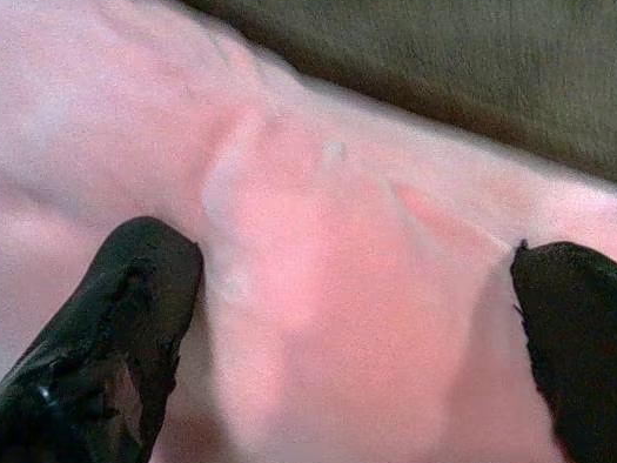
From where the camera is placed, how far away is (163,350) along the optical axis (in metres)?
0.08

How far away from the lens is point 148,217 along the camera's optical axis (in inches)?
4.02

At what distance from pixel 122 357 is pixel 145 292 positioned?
0.01 meters

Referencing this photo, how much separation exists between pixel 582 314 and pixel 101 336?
7.6cm

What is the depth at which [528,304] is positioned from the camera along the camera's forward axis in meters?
0.10

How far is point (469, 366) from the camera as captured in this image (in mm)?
94

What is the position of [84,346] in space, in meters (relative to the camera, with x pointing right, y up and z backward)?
(-0.029, -0.015, -0.063)

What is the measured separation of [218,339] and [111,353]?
0.03m

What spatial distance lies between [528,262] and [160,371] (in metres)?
0.07

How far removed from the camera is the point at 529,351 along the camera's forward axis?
9.4cm

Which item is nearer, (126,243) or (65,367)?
(65,367)

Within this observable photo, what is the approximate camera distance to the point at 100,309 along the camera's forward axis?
68 mm

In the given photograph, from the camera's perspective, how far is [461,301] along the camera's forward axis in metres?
0.09

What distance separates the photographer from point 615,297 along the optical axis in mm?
76

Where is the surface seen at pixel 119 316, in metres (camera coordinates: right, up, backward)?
(-0.027, -0.012, -0.069)

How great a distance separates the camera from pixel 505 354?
0.314ft

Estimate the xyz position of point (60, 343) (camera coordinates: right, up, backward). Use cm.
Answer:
(-3.2, -1.5, -6.4)
